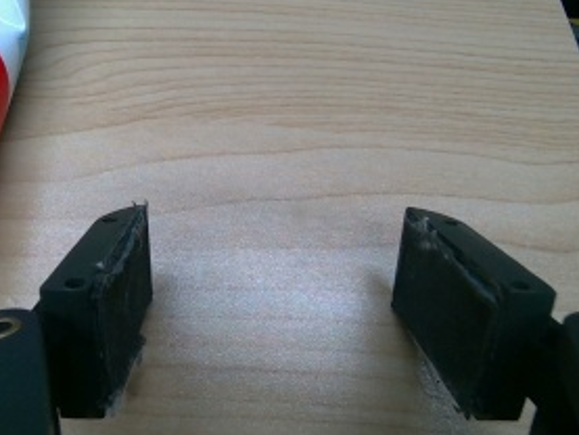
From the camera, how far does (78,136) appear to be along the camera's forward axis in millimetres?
126

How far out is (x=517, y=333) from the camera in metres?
0.069

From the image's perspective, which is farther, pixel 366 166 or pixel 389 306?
pixel 366 166

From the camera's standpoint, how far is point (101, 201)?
11.7 centimetres

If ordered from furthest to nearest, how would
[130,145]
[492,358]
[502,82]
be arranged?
[502,82]
[130,145]
[492,358]

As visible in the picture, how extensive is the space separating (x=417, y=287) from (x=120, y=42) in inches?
4.82

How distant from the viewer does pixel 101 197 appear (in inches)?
4.62

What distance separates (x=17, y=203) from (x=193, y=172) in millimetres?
48

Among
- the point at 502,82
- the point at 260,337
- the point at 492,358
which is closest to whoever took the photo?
the point at 492,358

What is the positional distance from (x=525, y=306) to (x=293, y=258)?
0.057 meters

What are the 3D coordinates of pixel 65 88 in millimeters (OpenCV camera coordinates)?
(-70, -40, 135)

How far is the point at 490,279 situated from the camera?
2.80 inches

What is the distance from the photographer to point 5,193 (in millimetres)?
115

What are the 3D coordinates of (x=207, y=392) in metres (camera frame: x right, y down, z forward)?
(-0.018, 0.038, 0.097)

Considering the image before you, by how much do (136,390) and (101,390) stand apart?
3.2 centimetres

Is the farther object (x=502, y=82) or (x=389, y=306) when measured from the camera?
(x=502, y=82)

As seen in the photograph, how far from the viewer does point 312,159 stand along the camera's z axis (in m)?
0.131

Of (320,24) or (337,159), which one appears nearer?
(337,159)

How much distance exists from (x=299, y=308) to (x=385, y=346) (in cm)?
2.1

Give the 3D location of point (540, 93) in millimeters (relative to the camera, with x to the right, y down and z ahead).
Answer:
(79, -39, 154)

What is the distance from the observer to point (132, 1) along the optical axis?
15.8 centimetres

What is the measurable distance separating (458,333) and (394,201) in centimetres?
5.6

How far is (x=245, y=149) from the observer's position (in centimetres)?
13.0
